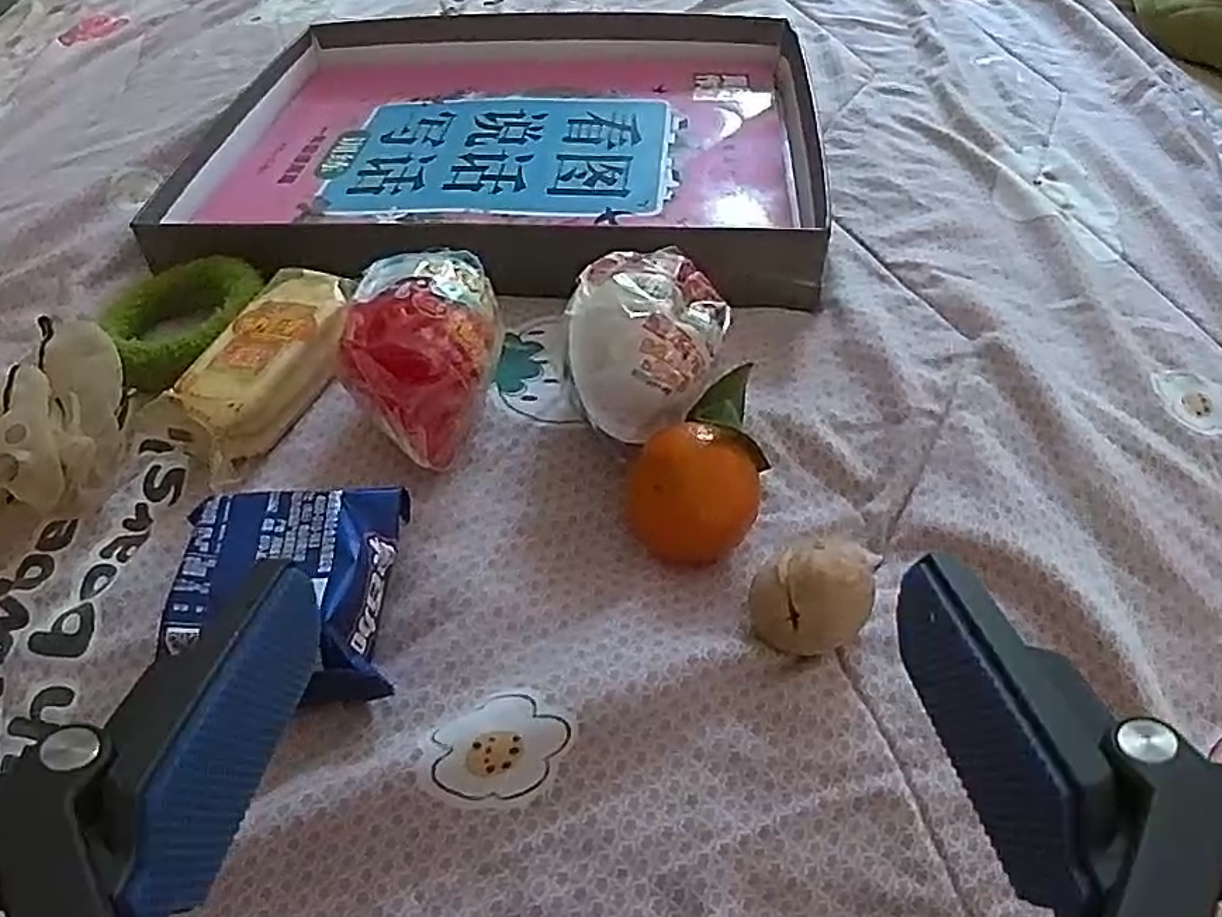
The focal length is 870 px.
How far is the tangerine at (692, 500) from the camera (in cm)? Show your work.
True size ≈ 3.9 cm
Edge pixels: (690, 566), (696, 423)
Size in the image = √((696 - 690)² + (566 - 423)²) = 143 px
Depth = focal length · true size / size in the image = 870 · 3.9 / 143 = 23.7 cm
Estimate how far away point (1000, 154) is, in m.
0.41
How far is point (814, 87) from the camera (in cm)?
47.3
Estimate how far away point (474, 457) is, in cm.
25.9
